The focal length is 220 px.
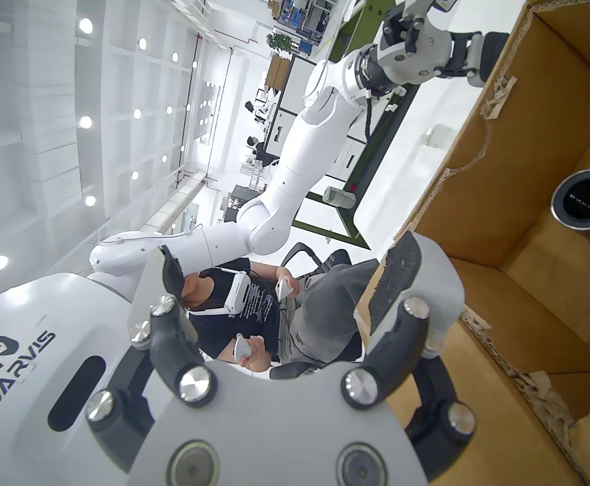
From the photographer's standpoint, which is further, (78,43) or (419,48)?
(78,43)

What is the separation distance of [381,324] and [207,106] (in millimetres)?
7315

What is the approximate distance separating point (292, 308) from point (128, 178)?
573.0cm

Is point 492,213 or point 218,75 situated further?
point 218,75

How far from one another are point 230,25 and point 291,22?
195.6cm

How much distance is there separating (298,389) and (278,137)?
6.150ft

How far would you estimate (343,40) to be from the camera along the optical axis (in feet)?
2.32

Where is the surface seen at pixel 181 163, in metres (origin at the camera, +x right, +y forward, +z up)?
(-3.146, 6.511, 2.119)

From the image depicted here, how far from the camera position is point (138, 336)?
0.247 ft

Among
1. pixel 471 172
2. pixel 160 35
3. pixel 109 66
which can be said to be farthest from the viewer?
pixel 160 35

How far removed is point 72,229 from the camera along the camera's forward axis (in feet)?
13.41

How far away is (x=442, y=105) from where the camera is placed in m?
0.41

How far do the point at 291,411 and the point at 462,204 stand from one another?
25.8 centimetres

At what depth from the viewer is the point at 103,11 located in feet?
10.59

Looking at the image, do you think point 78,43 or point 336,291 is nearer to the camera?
point 336,291

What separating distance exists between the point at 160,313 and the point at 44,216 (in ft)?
17.80

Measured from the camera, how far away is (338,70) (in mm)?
299

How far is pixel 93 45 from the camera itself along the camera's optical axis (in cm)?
332.6

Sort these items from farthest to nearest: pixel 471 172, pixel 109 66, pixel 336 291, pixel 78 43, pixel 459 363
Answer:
pixel 109 66 → pixel 78 43 → pixel 336 291 → pixel 471 172 → pixel 459 363

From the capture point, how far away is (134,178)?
515.4 centimetres

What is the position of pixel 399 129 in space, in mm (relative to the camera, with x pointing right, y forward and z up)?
(290, 540, 267)

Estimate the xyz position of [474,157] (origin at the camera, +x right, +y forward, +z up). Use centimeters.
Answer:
(18.0, 19.5, 7.3)

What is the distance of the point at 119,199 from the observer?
16.103 feet
